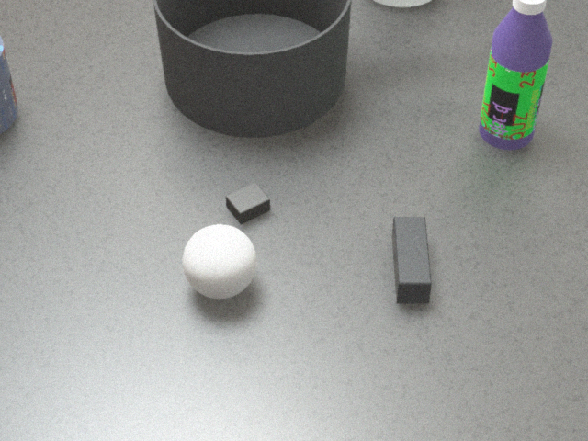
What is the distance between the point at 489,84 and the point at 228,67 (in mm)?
255

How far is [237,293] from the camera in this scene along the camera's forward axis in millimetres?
1103

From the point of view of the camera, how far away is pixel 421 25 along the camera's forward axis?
4.499 ft

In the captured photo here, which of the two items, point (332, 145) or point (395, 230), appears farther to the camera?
point (332, 145)

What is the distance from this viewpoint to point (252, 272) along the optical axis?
3.595 ft

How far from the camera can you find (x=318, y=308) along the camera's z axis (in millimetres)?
1115

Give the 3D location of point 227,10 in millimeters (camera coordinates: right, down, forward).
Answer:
(-74, -233, 1368)

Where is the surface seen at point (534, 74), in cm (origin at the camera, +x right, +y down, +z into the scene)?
(22.8, -13.8, 117.0)

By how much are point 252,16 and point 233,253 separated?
0.393m

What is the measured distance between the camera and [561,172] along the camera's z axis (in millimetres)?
1224

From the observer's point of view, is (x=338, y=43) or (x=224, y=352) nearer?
(x=224, y=352)

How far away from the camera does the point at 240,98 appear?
1215 millimetres

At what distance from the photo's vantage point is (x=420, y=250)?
44.07 inches

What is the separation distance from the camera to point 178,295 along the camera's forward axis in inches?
44.31

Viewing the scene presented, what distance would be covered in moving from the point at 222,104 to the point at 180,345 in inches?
10.49

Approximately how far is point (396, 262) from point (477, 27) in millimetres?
374

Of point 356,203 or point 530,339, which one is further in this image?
point 356,203
